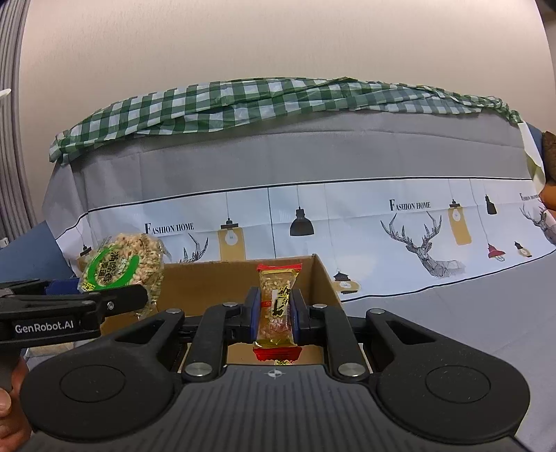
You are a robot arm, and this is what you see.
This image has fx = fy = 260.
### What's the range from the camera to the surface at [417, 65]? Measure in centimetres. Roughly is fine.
68 centimetres

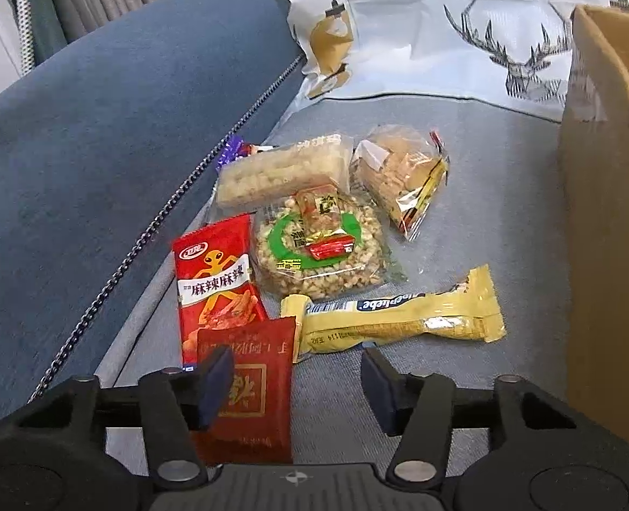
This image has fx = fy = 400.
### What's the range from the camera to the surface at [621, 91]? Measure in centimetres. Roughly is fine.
13 centimetres

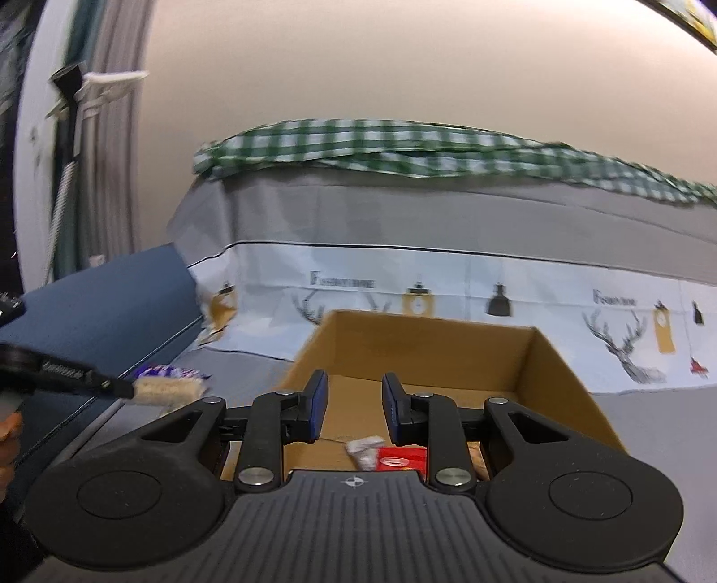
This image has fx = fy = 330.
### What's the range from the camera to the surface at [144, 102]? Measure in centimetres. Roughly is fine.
83 centimetres

